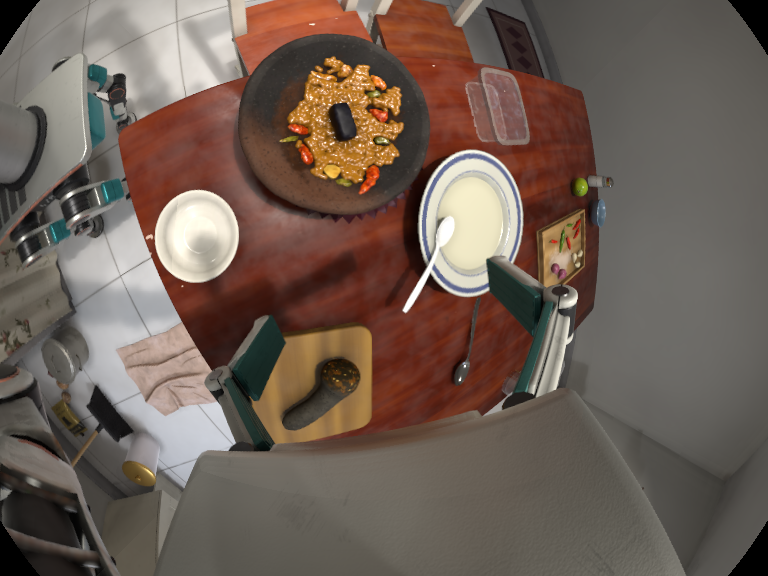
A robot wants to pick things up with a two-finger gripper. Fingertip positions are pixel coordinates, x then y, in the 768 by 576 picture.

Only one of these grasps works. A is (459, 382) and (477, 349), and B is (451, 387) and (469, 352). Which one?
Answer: B

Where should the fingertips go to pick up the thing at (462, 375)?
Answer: [[453, 386], [469, 353]]

